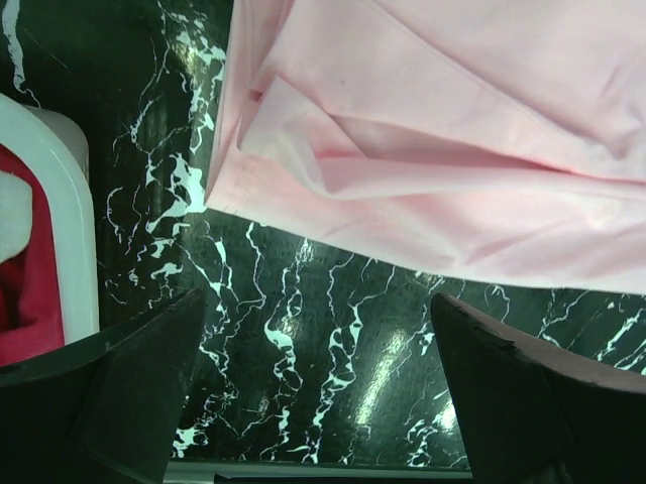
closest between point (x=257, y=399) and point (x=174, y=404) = point (x=174, y=404)
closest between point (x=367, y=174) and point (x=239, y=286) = point (x=367, y=174)
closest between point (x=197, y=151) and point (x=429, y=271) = point (x=197, y=151)
